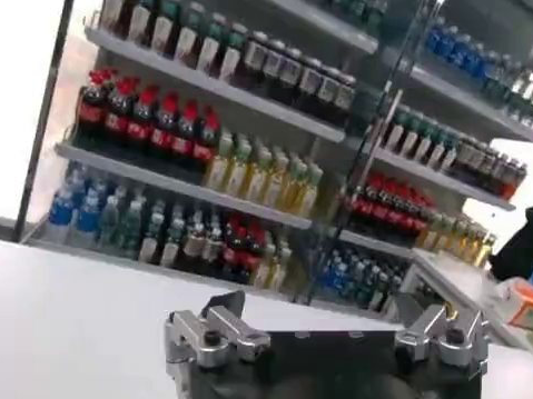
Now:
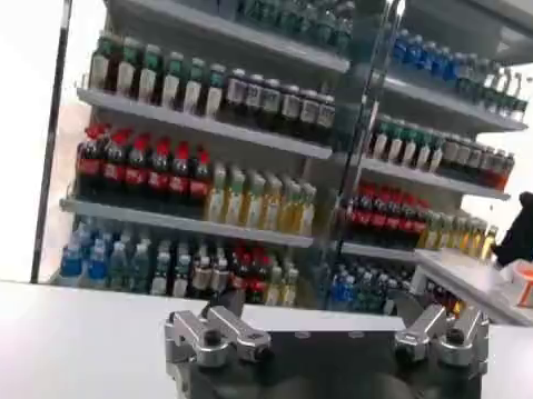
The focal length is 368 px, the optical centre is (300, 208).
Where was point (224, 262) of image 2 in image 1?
[218, 232]
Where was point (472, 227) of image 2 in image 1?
[471, 232]
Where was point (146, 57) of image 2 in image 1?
[164, 3]
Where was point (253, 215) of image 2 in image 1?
[254, 188]
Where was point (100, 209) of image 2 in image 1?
[96, 159]
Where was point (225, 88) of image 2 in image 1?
[244, 51]
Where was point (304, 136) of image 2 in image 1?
[318, 114]
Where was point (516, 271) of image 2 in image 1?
[513, 290]
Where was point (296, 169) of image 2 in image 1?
[304, 148]
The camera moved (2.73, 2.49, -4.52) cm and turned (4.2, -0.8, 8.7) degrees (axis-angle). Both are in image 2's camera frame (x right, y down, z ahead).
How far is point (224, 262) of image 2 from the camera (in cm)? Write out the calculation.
Match in image 1: (218, 232)
Lens distortion: small
Without the rotation = (218, 232) rotated by (-4.2, 0.8, -8.7) degrees = (229, 271)
Disparity in y = 271 - 262 = 9 px, too small to triangulate
Depth by eye ~ 138.8 cm
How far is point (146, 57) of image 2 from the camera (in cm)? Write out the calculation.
Match in image 1: (164, 3)
Lens distortion: small
Without the rotation = (164, 3) rotated by (-4.2, 0.8, -8.7) degrees = (148, 59)
Disparity in x = 148 - 146 = 2 px, too small to triangulate
Depth by eye ~ 120.8 cm
